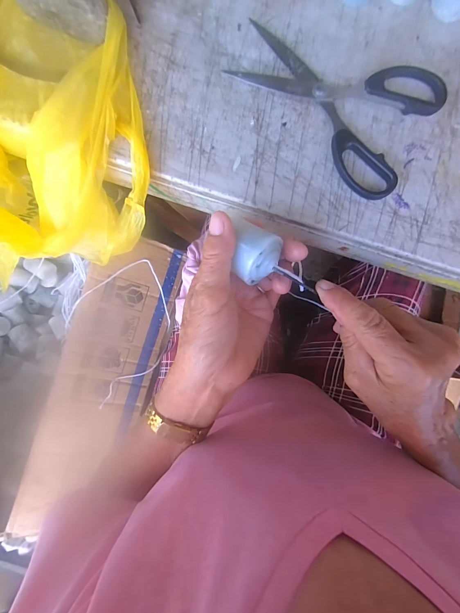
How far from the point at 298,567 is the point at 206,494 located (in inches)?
2.67

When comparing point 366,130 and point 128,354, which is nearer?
point 366,130

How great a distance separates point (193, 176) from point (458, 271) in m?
0.23

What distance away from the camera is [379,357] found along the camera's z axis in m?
0.18

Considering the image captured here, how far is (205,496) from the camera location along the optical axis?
0.19 metres

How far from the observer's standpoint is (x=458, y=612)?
0.465 ft

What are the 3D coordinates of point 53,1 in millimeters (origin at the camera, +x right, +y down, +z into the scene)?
(-120, -207, 199)

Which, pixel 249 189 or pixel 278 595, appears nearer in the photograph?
pixel 278 595

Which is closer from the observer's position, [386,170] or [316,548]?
[316,548]

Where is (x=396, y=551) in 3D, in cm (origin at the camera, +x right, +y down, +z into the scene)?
(9.1, 13.4, 16.0)

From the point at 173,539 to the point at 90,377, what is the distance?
0.912 feet

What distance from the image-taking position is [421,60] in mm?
237

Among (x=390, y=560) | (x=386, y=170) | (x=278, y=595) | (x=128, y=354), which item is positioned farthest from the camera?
(x=128, y=354)

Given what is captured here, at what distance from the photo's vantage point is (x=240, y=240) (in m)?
0.19

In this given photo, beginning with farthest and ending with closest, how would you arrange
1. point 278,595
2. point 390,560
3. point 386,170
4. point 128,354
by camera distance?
point 128,354, point 386,170, point 390,560, point 278,595

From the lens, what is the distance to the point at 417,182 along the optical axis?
0.24 meters

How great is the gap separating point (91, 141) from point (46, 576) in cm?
30.0

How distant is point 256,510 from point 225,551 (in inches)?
1.05

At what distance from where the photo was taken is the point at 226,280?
0.619 feet

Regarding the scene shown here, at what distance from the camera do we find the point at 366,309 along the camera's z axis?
0.19 meters

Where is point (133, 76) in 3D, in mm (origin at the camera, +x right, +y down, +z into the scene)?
(-76, -182, 232)

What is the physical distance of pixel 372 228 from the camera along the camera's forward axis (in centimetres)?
24.1

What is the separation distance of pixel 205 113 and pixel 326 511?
0.961 ft
